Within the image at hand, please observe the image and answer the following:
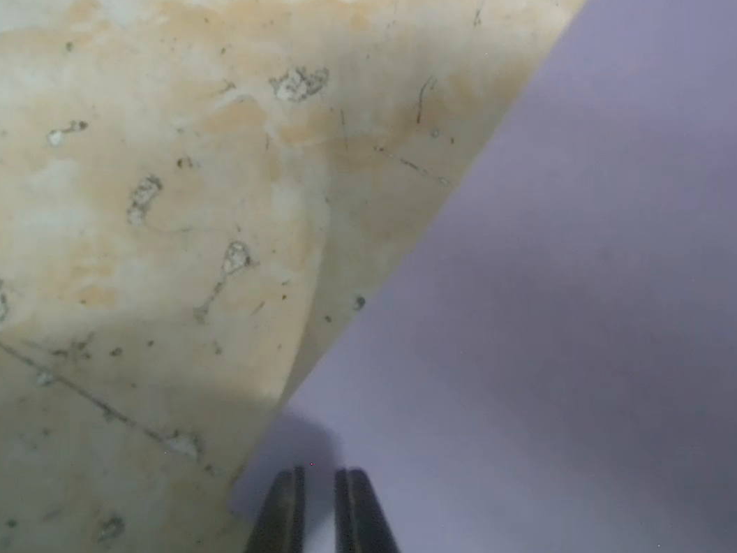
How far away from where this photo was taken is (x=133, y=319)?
8.8 centimetres

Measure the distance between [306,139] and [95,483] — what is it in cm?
7.7

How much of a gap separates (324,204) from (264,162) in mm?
16

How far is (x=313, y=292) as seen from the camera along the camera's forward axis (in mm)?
104

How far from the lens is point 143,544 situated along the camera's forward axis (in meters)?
0.088

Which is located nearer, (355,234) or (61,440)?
(61,440)

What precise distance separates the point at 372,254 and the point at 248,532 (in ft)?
0.197

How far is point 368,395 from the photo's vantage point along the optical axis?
109 mm

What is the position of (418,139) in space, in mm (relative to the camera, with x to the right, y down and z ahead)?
(12, -33, 119)

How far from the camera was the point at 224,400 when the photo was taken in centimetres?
9.5

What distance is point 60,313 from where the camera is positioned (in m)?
0.082

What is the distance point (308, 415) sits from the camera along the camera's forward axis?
0.336 feet

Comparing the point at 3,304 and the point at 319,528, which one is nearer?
the point at 3,304

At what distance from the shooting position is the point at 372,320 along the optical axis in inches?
4.36

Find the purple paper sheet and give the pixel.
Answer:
(730, 242)

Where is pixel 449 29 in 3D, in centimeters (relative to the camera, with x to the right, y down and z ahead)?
(2.2, -6.4, 12.6)

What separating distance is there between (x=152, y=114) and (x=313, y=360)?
2.35 inches
